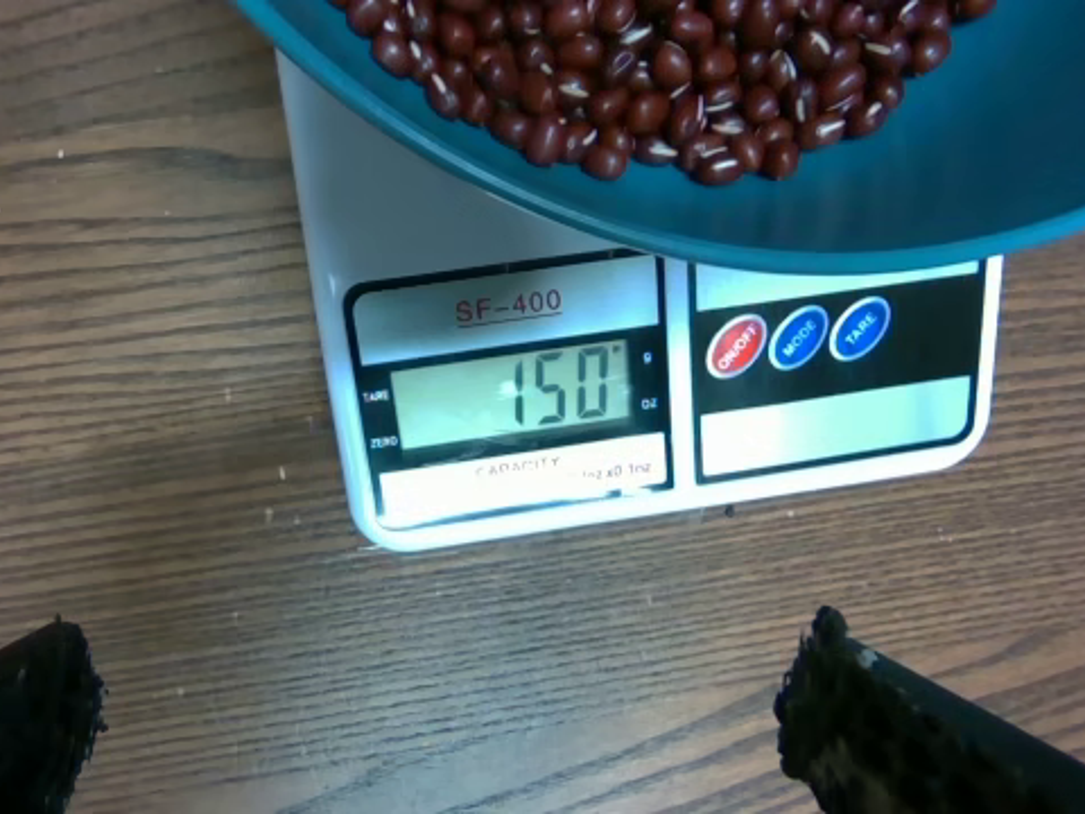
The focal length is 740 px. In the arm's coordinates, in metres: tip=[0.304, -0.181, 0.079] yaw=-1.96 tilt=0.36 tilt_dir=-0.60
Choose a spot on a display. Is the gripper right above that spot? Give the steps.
Display: at (557, 387)
Going straight down, the gripper lands at: (426, 524)
Offset right in the image ≈ 0.028 m
Offset up in the image ≈ 0.031 m
Image right, in the arm's axes = (cos(yaw), sin(yaw)) = (cos(-1.96), sin(-1.96)) = (-0.379, -0.925)
Image up, in the arm's axes = (-sin(yaw), cos(yaw)) = (0.925, -0.379)
Move = offset right × image right + offset up × image up = 0.028 × (-0.379, -0.925) + 0.031 × (0.925, -0.379) = (0.018, -0.038) m
New position = tip + move = (0.304, -0.181) + (0.018, -0.038) = (0.322, -0.219) m
Length of the move = √(0.018² + (-0.038)²) = 0.042 m
Lined up (within 0.02 m)? 0.042 ≥ 0.02, so no
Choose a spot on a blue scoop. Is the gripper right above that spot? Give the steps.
Blue scoop: at (1025, 148)
Going straight down, the gripper lands at: (426, 524)
Offset right in the image ≈ 0.079 m
Offset up in the image ≈ 0.070 m
Image right, in the arm's axes = (cos(yaw), sin(yaw)) = (cos(-1.96), sin(-1.96)) = (-0.379, -0.925)
Image up, in the arm's axes = (-sin(yaw), cos(yaw)) = (0.925, -0.379)
Move = offset right × image right + offset up × image up = 0.079 × (-0.379, -0.925) + 0.070 × (0.925, -0.379) = (0.035, -0.100) m
New position = tip + move = (0.304, -0.181) + (0.035, -0.100) = (0.339, -0.281) m
Length of the move = √(0.035² + (-0.100)²) = 0.106 m
Lined up (within 0.02 m)? 0.106 ≥ 0.02, so no
